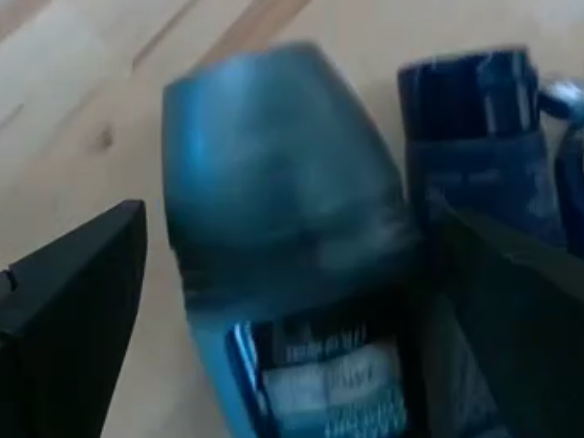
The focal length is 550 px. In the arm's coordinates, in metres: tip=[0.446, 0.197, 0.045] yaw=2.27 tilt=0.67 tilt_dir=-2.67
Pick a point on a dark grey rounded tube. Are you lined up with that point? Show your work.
Dark grey rounded tube: pixel (282, 231)
Going straight down, the gripper lands at: (295, 237)
Gap right in the image ≈ -0.007 m
Gap up in the image ≈ -0.002 m
Image right, in the arm's axes = (cos(yaw), sin(yaw)) = (cos(2.27), sin(2.27)) = (-0.644, 0.765)
Image up, in the arm's axes = (-sin(yaw), cos(yaw)) = (-0.765, -0.644)
Move = gap right · image right + gap up · image up = -0.007 · (-0.644, 0.765) + (-0.002) · (-0.765, -0.644) = (0.006, -0.004) m
New position = tip + move = (0.446, 0.197) + (0.006, -0.004) = (0.452, 0.193) m
Length of the move = √(0.006² + (-0.004)²) = 0.007 m
Lined up (within 0.02 m)? 0.007 < 0.02, so yes
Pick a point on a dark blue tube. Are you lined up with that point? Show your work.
Dark blue tube: pixel (471, 146)
Going straight down, the gripper lands at: (295, 237)
Gap right in the image ≈ 0.035 m
Gap up in the image ≈ 0.018 m
Image right, in the arm's axes = (cos(yaw), sin(yaw)) = (cos(2.27), sin(2.27)) = (-0.644, 0.765)
Image up, in the arm's axes = (-sin(yaw), cos(yaw)) = (-0.765, -0.644)
Move = gap right · image right + gap up · image up = 0.035 · (-0.644, 0.765) + 0.018 · (-0.765, -0.644) = (-0.036, 0.015) m
New position = tip + move = (0.446, 0.197) + (-0.036, 0.015) = (0.410, 0.212) m
Length of the move = √((-0.036)² + 0.015²) = 0.039 m
Lined up (within 0.02 m)? 0.039 ≥ 0.02, so no
